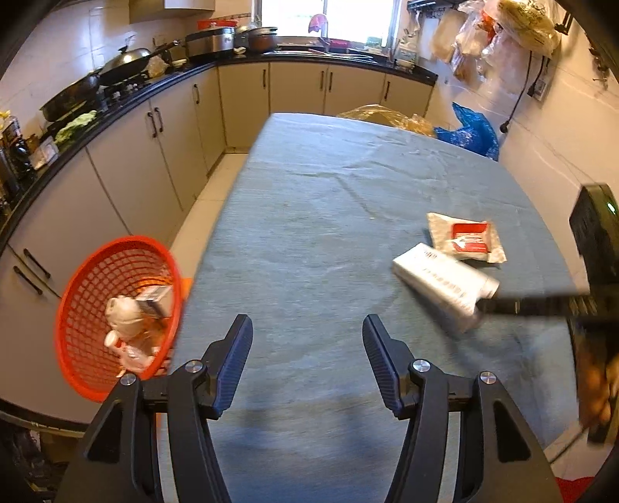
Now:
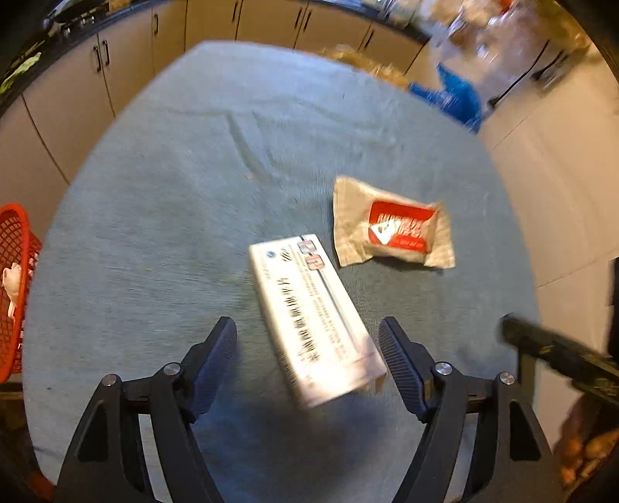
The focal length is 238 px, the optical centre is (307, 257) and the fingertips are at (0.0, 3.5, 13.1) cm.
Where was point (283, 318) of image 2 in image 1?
[441, 287]
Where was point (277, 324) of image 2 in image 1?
[439, 290]
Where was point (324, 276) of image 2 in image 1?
[449, 264]
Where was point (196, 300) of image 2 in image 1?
[366, 295]
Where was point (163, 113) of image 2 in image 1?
[282, 174]
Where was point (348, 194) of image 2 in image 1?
[437, 223]
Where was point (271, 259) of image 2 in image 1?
[416, 260]
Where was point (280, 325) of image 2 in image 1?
[441, 290]
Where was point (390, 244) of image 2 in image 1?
[467, 250]
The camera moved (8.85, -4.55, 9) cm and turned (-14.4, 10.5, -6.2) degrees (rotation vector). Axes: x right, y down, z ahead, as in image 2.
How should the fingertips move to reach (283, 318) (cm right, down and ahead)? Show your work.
Same point in image 1: (441, 287)
Lens distortion: too large to triangulate
Depth by eye ≈ 13.2 cm
Right of the camera = (x - centre x) * depth / focal length = (283 - 307) * 13.2 / 238 = -1.3 cm
Down from the camera = (y - centre y) * depth / focal length = (318 - 257) * 13.2 / 238 = 3.4 cm
From the fingertips = (right, down, depth) - fingertips = (-1.3, 3.4, 13.2) - (0.0, 3.5, 13.1) = (-1.3, -0.1, 0.1) cm
Between the fingers? yes
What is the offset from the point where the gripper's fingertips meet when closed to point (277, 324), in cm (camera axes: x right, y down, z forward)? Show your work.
Same point in image 1: (439, 290)
Lens distortion: too large to triangulate
Depth by eye ≈ 13.0 cm
Right of the camera ≈ -1.7 cm
Down from the camera ≈ 3.8 cm
From the fingertips = (right, down, depth) - fingertips = (-1.7, 3.8, 13.0) - (0.0, 3.5, 13.1) = (-1.7, 0.3, -0.1) cm
Between the fingers? yes
